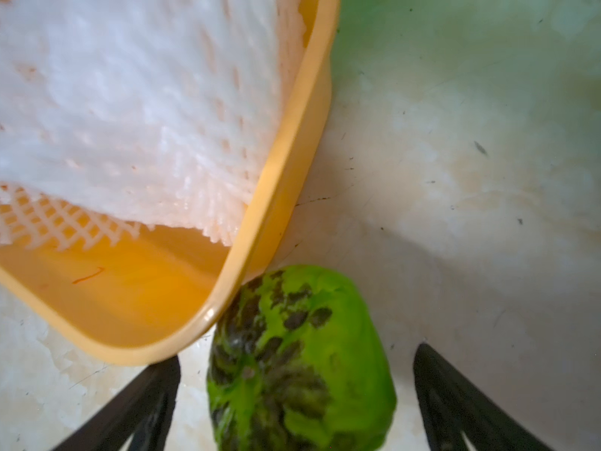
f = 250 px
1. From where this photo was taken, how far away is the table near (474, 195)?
Estimated at 11.9 cm.
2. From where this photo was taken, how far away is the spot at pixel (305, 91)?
Estimated at 6.8 cm.
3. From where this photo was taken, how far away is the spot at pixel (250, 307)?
Estimated at 8.0 cm.
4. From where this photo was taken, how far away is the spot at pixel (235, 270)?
Estimated at 7.5 cm.
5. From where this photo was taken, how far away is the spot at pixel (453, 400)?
Estimated at 7.9 cm.
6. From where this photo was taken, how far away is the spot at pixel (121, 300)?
Estimated at 10.6 cm.
